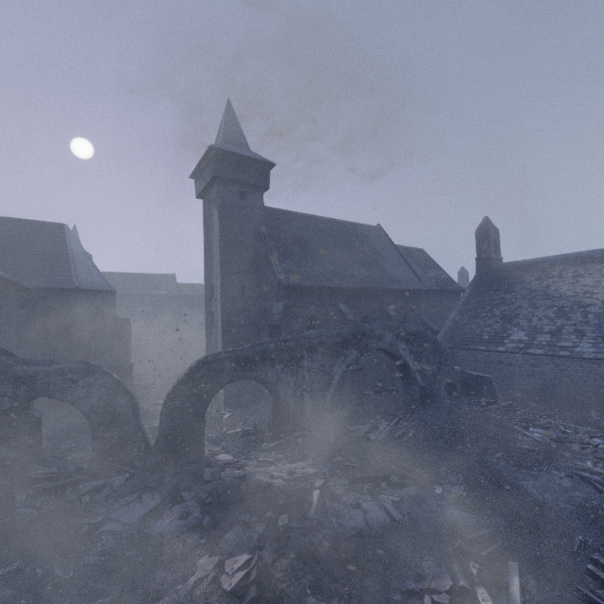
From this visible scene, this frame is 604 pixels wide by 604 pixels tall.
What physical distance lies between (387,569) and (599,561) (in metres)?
4.20

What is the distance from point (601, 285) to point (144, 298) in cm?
4303

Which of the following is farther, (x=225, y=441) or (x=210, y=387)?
(x=225, y=441)

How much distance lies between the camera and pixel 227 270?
18.0 meters

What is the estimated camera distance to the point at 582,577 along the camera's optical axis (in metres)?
5.75

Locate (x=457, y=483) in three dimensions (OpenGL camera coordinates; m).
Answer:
(4.78, -5.59, -9.29)

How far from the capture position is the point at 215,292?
18.4m

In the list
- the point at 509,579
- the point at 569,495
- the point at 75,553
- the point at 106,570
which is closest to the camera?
the point at 509,579

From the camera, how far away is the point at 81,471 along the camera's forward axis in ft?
32.4

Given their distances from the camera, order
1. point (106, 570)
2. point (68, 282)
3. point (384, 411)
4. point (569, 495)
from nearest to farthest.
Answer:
point (106, 570) < point (569, 495) < point (384, 411) < point (68, 282)

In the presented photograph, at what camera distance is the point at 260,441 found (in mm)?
12156

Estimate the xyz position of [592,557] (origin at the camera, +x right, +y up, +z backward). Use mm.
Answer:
(5871, -5164, -6109)

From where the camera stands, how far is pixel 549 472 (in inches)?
386

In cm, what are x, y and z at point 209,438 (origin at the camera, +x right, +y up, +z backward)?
(-400, -593, -1314)

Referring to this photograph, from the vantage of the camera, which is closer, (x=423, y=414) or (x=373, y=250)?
(x=423, y=414)

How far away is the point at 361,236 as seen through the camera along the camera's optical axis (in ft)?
82.8

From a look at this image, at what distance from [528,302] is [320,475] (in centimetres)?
1853

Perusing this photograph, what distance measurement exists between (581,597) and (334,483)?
18.8 ft

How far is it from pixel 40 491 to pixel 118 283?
44.6 metres

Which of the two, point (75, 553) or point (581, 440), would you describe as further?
point (581, 440)

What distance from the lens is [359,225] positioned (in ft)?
86.7

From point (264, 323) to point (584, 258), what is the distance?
847 inches

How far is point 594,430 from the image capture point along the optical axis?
12609mm
